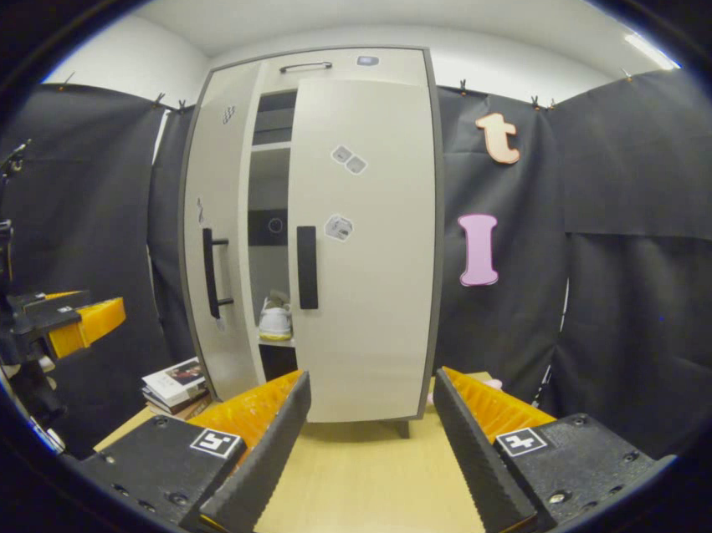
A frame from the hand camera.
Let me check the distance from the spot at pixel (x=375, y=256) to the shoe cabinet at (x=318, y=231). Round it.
11cm

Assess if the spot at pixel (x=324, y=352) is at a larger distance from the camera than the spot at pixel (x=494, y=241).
no

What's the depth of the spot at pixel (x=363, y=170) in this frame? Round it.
43cm

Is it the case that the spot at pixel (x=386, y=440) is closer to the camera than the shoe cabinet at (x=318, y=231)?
no

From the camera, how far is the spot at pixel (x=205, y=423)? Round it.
8cm

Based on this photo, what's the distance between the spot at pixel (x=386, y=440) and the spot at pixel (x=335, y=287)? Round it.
48cm

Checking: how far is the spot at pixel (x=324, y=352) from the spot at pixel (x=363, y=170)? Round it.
38cm

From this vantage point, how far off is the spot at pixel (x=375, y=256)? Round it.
46cm

